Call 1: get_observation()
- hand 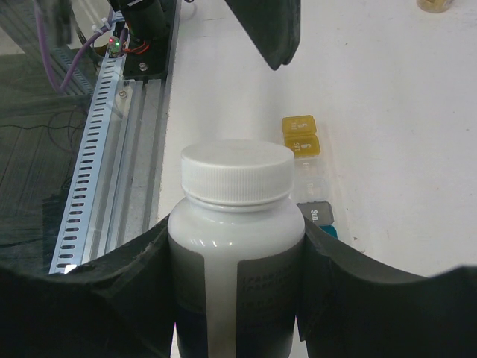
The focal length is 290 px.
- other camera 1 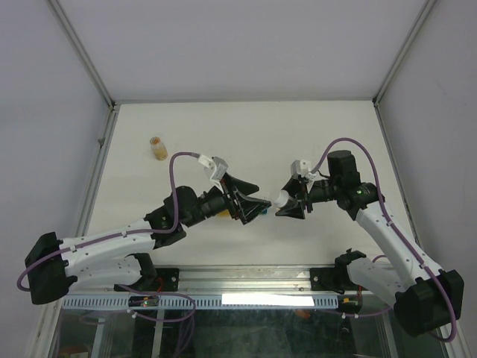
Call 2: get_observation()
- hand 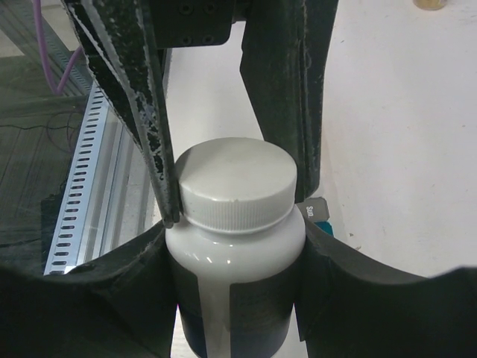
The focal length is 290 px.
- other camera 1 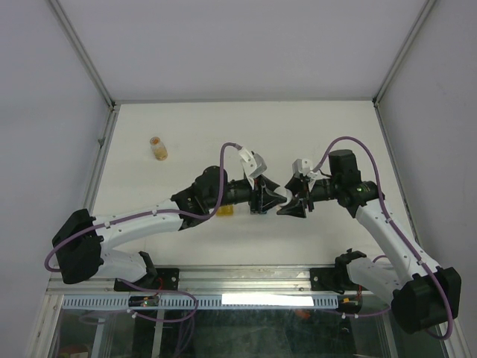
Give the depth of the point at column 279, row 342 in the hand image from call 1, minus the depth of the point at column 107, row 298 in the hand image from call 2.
4.8 centimetres

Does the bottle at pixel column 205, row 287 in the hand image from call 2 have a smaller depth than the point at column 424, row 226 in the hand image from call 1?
Yes

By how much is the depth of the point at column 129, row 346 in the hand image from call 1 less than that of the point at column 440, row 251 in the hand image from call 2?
23.1 centimetres

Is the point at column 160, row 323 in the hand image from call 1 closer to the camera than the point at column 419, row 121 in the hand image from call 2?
Yes

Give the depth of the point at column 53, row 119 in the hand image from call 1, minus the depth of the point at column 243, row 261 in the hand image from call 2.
118.5 centimetres

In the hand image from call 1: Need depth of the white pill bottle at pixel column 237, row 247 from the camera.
9.2 centimetres

